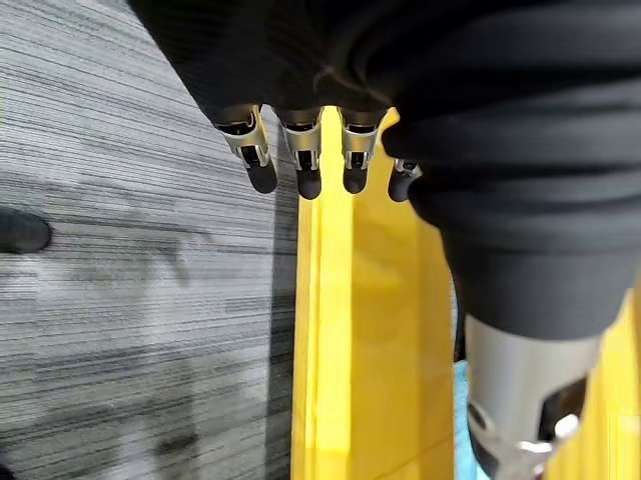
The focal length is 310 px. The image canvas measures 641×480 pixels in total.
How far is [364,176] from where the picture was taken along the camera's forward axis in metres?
0.172

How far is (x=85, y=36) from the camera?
0.508 m

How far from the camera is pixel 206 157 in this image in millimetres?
621

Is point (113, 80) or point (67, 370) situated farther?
point (113, 80)

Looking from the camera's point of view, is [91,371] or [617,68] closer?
[617,68]

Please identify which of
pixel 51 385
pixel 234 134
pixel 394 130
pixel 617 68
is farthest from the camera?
pixel 51 385

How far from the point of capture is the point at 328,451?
1.636 ft

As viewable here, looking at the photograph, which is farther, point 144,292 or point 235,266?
point 235,266

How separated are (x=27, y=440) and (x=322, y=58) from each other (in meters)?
0.613

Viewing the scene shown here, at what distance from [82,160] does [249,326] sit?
0.399 metres

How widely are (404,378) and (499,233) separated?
64.4 cm

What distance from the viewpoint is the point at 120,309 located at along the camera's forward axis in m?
0.503

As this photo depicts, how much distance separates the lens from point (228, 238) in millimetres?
632

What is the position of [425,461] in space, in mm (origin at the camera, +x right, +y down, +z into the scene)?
(201, 422, 653)

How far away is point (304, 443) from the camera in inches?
19.25

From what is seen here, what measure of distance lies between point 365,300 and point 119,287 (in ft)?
1.354

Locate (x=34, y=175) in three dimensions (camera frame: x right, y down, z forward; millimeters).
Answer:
(-427, -121, 454)

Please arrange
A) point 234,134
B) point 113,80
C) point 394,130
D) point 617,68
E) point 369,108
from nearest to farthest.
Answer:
1. point 617,68
2. point 394,130
3. point 369,108
4. point 234,134
5. point 113,80

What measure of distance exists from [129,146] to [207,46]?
0.583 meters

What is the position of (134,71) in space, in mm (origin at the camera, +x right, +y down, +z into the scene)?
(-341, -330, 553)

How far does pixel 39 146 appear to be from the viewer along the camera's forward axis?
460 mm

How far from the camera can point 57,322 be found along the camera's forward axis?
1.488 feet

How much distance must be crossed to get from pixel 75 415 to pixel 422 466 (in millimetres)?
624
